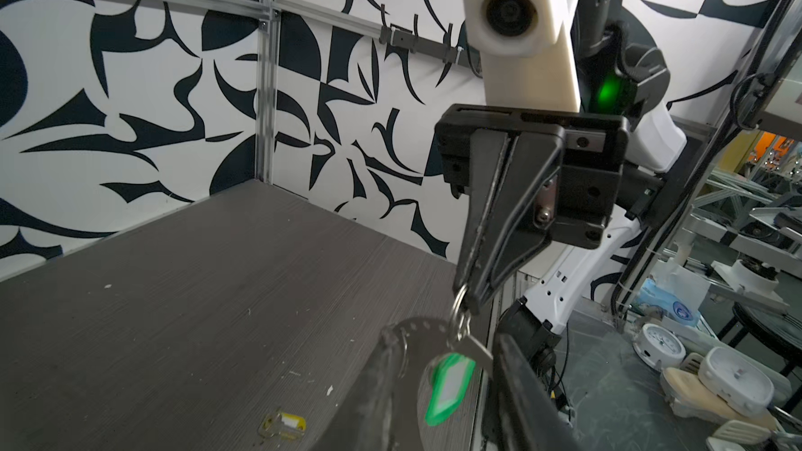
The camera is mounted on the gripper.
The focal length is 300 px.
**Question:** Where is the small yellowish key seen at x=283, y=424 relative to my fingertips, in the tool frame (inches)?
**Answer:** 7.9in to the left, 13.3in down and 6.0in forward.

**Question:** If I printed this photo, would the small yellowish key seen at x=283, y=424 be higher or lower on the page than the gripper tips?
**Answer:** Lower.

